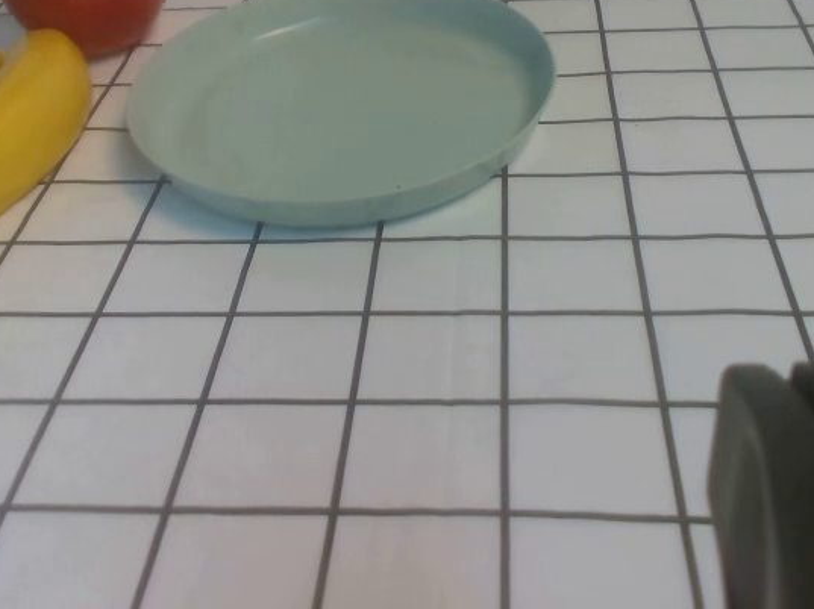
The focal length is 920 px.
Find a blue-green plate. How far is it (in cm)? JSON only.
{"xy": [325, 105], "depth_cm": 41.7}
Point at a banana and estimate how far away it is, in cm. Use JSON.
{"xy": [21, 123], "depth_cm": 36.9}
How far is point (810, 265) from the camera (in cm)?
32.5
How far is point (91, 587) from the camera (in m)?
0.25
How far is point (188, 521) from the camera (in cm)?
25.9
